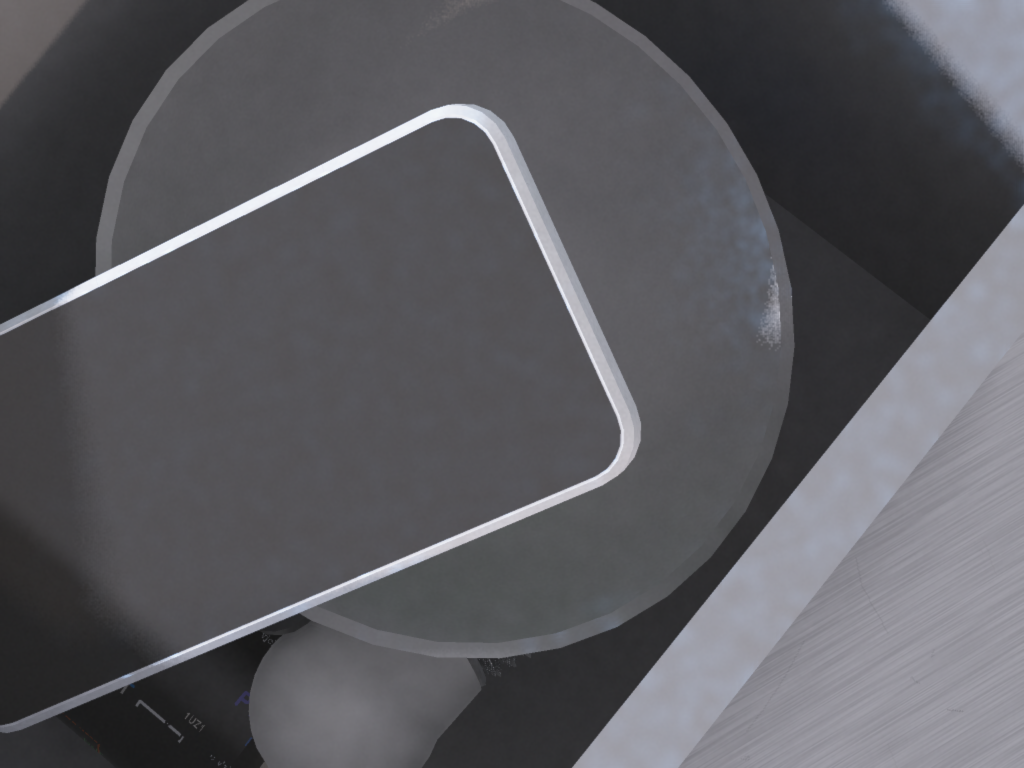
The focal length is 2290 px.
The spot at (280, 767) is how far from the camera? Give it in mm. No need to be exact. Use a full sentence.
Along the camera's viewing axis, the spot at (280, 767) is 502 mm out.
Which is further into the scene, the spot at (360, 149) or the spot at (958, 204)? Use a full sentence.
Of the spot at (360, 149) and the spot at (958, 204), the one farther from the camera is the spot at (958, 204).
What's the depth of the spot at (4, 170) in this frame? Give it in mm. No need to be exact. Use a full sentence.
The camera is separated from the spot at (4, 170) by 483 mm.
Need depth of the spot at (901, 638) from the camera. Give it in mm. No need to be exact. Use a full sentence.
Relative to the camera, the spot at (901, 638) sits at a depth of 608 mm.
How far into the scene is the spot at (893, 26), counting from the camera? Give it in mm. No need to be exact. Use a full sentence.
The range from the camera to the spot at (893, 26) is 498 mm.
In this picture, how far from the camera is the spot at (733, 123)? Give it in mm. No need to be exact. Use a full sentence.
From where the picture was taken, the spot at (733, 123) is about 609 mm away.
What's the 3D distance the spot at (280, 767) to the spot at (4, 170)? Give it in mm. No need to be exact. Use a full sentence.
distance from the spot at (280, 767) to the spot at (4, 170) is roughly 142 mm
